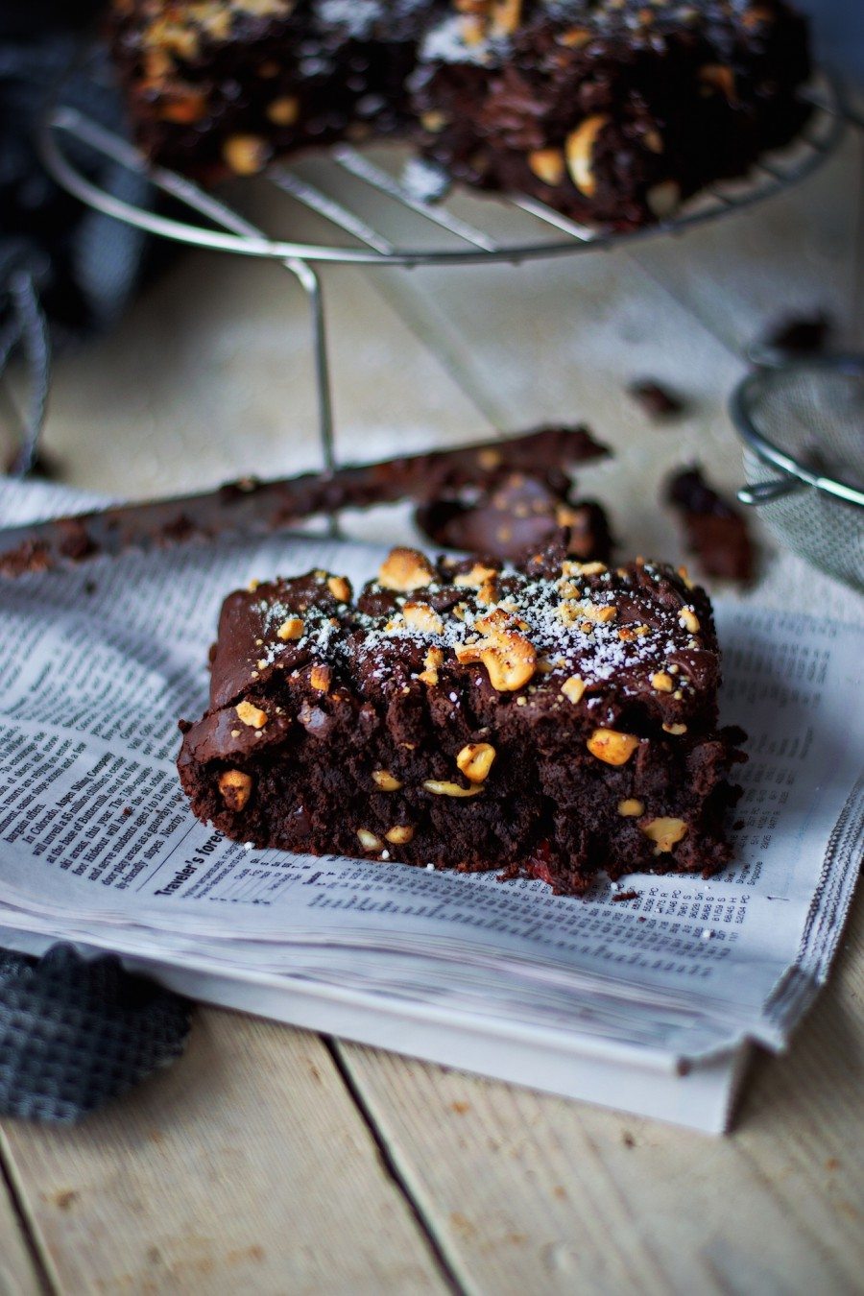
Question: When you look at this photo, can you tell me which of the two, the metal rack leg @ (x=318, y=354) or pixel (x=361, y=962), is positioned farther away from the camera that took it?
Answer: That would be the metal rack leg @ (x=318, y=354).

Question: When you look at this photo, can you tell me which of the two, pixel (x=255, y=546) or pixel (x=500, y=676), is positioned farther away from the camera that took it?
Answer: That would be pixel (x=255, y=546).

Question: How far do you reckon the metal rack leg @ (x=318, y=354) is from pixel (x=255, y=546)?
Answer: Around 0.047 m, point to point.

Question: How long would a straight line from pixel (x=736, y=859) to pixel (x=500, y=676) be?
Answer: Best guess: 0.058 m.

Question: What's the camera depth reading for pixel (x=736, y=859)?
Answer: The depth is 0.350 m.

